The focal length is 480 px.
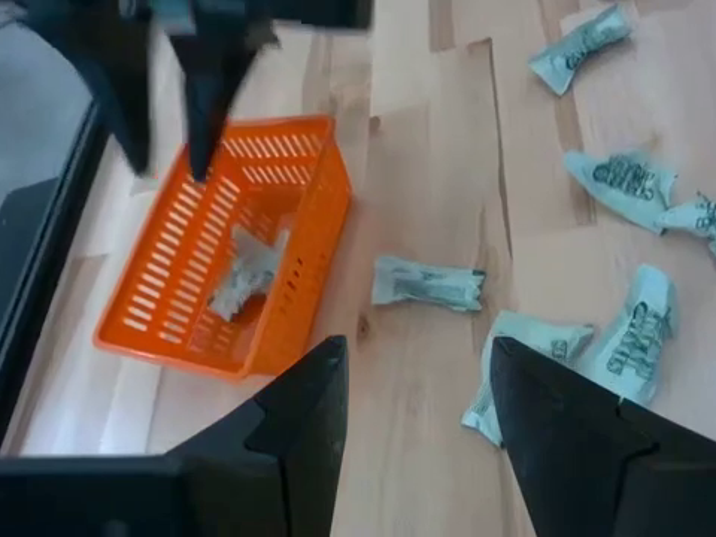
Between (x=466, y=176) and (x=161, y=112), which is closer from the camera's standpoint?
(x=466, y=176)

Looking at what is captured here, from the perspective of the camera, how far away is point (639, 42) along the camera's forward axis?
0.272 m

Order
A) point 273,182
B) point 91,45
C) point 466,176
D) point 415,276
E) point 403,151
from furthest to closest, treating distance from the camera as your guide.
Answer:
point 273,182
point 403,151
point 466,176
point 415,276
point 91,45

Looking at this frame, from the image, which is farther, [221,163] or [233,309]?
[221,163]

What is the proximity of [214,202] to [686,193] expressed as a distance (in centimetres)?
27.5

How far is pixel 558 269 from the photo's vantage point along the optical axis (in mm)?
237

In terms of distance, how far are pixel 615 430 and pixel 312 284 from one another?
0.716 feet

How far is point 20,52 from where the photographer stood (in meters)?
2.910

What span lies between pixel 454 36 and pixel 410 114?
0.069 metres

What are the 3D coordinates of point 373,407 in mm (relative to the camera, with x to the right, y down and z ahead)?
(8, 71, 246)

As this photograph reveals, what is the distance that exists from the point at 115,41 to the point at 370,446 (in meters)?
0.226

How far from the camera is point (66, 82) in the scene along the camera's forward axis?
2.507 metres

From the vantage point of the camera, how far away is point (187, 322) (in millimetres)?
313

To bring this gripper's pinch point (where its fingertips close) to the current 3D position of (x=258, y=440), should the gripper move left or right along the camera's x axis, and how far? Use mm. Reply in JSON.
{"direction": "left", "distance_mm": 27}

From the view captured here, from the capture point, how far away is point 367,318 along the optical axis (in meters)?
0.270

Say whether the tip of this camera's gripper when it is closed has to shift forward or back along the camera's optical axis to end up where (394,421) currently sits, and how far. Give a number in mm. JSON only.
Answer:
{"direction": "forward", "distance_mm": 130}

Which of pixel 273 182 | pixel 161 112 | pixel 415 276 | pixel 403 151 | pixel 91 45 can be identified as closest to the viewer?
pixel 91 45

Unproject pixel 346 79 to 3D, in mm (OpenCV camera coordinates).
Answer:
(-8, -141, 362)

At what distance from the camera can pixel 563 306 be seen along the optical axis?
0.228 meters

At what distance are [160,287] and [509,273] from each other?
20.6 centimetres

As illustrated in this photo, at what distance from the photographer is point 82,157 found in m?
0.441

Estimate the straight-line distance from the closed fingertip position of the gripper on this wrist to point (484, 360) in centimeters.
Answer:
13.5

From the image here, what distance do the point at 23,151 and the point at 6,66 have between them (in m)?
0.915

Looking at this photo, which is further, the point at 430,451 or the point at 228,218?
the point at 228,218

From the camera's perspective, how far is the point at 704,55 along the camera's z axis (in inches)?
9.90

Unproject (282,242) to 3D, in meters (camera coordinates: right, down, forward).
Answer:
(-0.047, -0.016, 0.308)

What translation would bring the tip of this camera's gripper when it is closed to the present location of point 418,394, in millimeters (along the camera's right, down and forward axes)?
(16, 43, 131)
